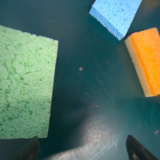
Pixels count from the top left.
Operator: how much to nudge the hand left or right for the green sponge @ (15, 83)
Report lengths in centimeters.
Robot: It comes to 7.1 cm to the left.
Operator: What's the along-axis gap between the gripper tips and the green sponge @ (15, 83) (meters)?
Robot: Roughly 0.028 m.
